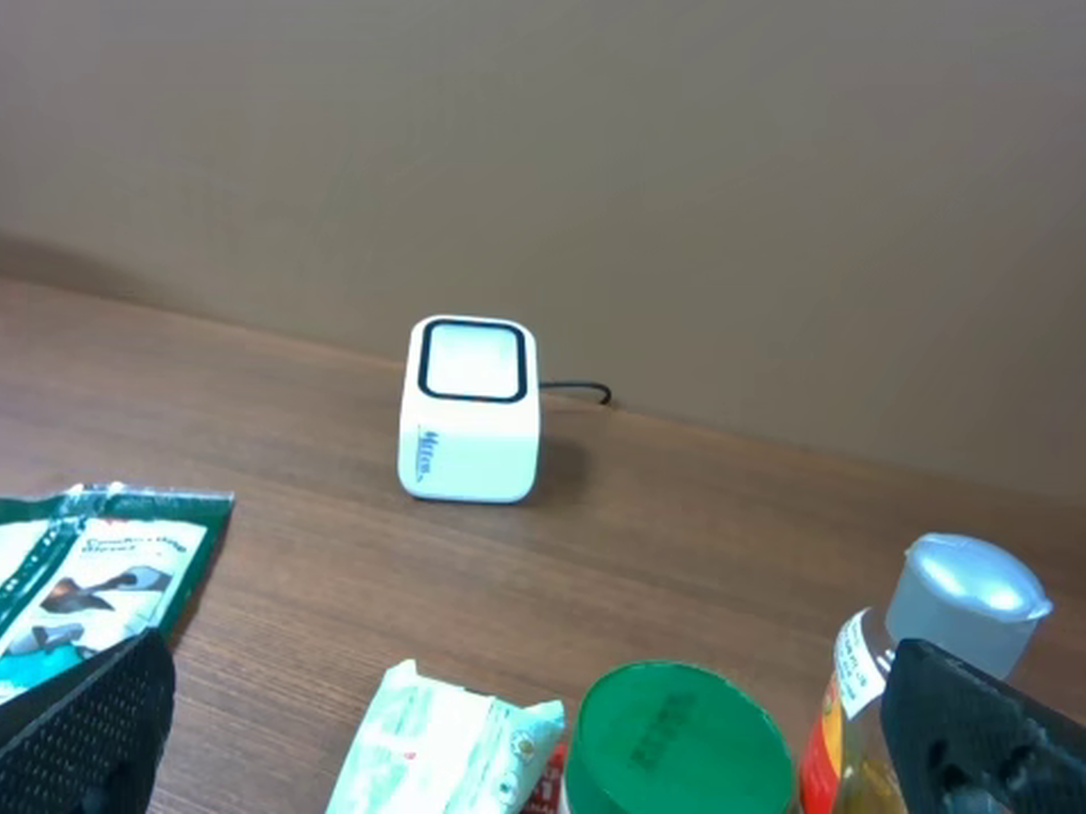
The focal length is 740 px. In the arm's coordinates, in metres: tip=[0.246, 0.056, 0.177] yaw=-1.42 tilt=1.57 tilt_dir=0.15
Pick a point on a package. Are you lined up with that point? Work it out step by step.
Package: pixel (73, 567)
Going straight down, the gripper lands: below the image
Gap right in the image: about -0.206 m
Gap up in the image: about 0.220 m
Image right, in the arm's axes = (cos(yaw), sin(yaw)) = (cos(-1.42), sin(-1.42)) = (0.150, -0.989)
Image up, in the arm's axes = (-sin(yaw), cos(yaw)) = (0.989, 0.150)
Move = gap right * image right + gap up * image up = -0.206 * (0.150, -0.989) + 0.220 * (0.989, 0.150) = (0.187, 0.237) m
Target = tip + move = (0.246, 0.056) + (0.187, 0.237) = (0.433, 0.293) m
Distance to move = sqrt(0.187^2 + 0.237^2) = 0.302 m
Lined up (within 0.02 m)? 0.302 >= 0.02, so no
